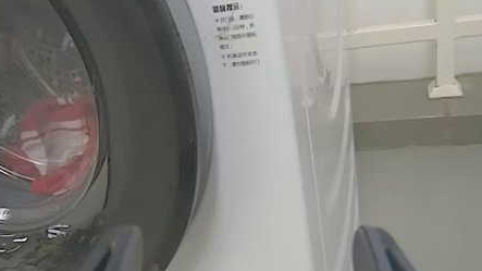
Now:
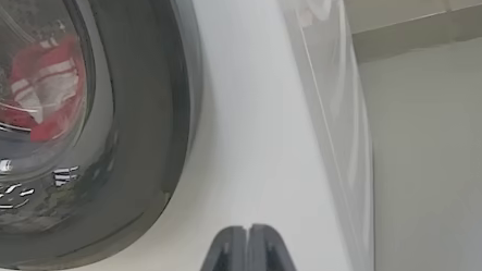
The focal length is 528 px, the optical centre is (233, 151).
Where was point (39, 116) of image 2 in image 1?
[44, 169]
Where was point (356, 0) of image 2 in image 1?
[361, 89]
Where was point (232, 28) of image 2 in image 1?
[245, 125]
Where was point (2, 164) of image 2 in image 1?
[0, 212]
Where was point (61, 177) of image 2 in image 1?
[54, 232]
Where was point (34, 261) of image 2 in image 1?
out of view
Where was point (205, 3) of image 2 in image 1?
[223, 99]
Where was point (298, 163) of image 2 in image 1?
[288, 258]
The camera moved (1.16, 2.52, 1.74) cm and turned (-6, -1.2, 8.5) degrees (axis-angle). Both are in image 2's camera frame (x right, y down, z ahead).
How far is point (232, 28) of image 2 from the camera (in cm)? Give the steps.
Same point in image 1: (245, 125)
Lens distortion: small
Corrected for the turn = (245, 125) rotated by (6, 1.2, -8.5) degrees = (248, 67)
Disparity in y = 67 - 28 = 39 px
Pixels from centre = 67 - 151 = -84 px
Depth = (focal length · move down - pixels from centre · move ahead) / disparity = (528 · 2.52 - (-84) · 1.74) / 39 = (1330.56 - (-146.16)) / 39 = 1476.72 / 39 = 37.9 cm
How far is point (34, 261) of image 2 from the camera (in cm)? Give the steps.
Same point in image 1: out of view, so can't triangulate
Depth ≈ 51.1 cm
